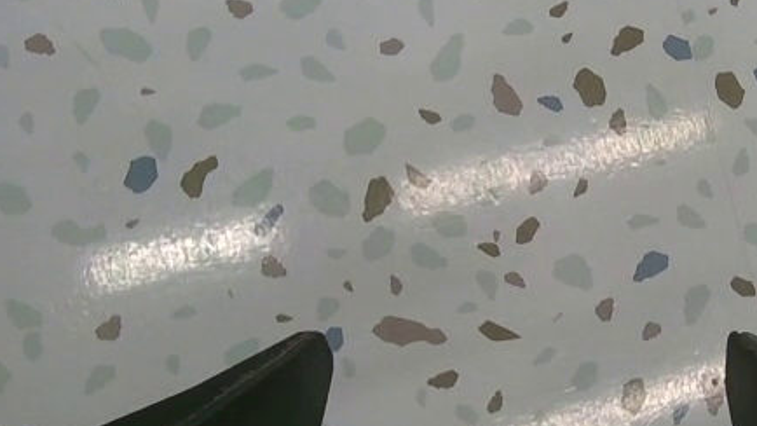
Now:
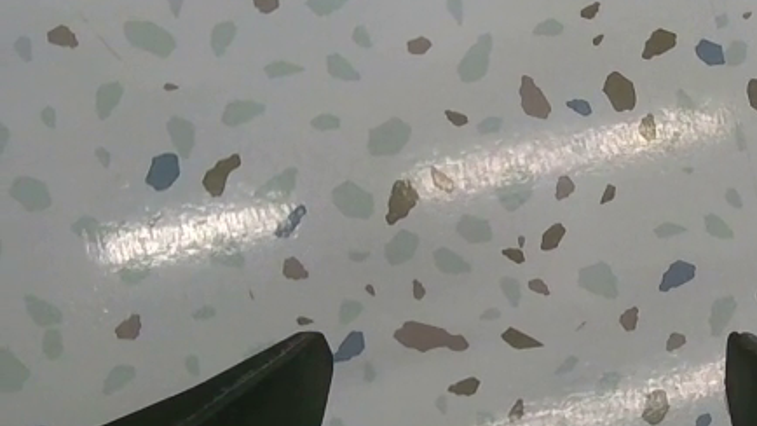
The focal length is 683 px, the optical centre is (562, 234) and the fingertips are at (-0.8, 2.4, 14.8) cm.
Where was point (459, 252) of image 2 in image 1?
[435, 247]
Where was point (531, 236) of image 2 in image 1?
[505, 230]
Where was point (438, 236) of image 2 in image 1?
[414, 232]
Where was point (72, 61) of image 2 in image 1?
[49, 68]
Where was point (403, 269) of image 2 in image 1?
[380, 265]
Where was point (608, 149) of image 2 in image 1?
[579, 142]
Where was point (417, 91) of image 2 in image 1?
[391, 91]
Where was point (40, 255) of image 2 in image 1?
[20, 259]
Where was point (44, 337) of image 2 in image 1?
[24, 340]
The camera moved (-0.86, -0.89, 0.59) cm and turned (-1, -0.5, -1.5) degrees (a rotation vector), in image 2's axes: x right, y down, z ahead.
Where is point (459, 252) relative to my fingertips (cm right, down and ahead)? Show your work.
In image 1: (435, 247)
Lens distortion: small
Corrected for the turn = (435, 247) rotated by (1, 0.5, 1.5) degrees = (441, 232)
Disparity in y = 232 − 252 = -20 px
Pixels from centre = 232 − 234 = -2 px
Depth = (focal length × move down − pixels from centre × move ahead) / disparity = (683 × (-0.89) − (-2) × 0.59) / (-20) = (-607.87 − (-1.18)) / (-20) = -606.69 / (-20) = 30.3 cm
Right of the camera = (x − centre x) × depth / focal length = (459 − 562) × 30.3 / 683 = -4.6 cm
Down from the camera = (y − centre y) × depth / focal length = (252 − 234) × 30.3 / 683 = 0.8 cm
Offset = (right, down, depth) − fingertips = (-4.6, 0.8, 30.3) − (-0.8, 2.4, 14.8) = (-3.8, -1.6, 15.5) cm
Between the fingers? no
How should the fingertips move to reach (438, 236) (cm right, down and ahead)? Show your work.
In image 1: (414, 232)
Lens distortion: small
Corrected for the turn = (414, 232) rotated by (1, 0.5, 1.5) degrees = (420, 216)
Disparity in y = 216 − 236 = -20 px
Pixels from centre = 216 − 234 = -18 px
Depth = (focal length × move down − pixels from centre × move ahead) / disparity = (683 × (-0.89) − (-18) × 0.59) / (-20) = (-607.87 − (-10.62)) / (-20) = -597.25 / (-20) = 29.9 cm
Right of the camera = (x − centre x) × depth / focal length = (438 − 562) × 29.9 / 683 = -5.4 cm
Down from the camera = (y − centre y) × depth / focal length = (236 − 234) × 29.9 / 683 = 0.1 cm
Offset = (right, down, depth) − fingertips = (-5.4, 0.1, 29.9) − (-0.8, 2.4, 14.8) = (-4.6, -2.3, 15.1) cm
Between the fingers? no
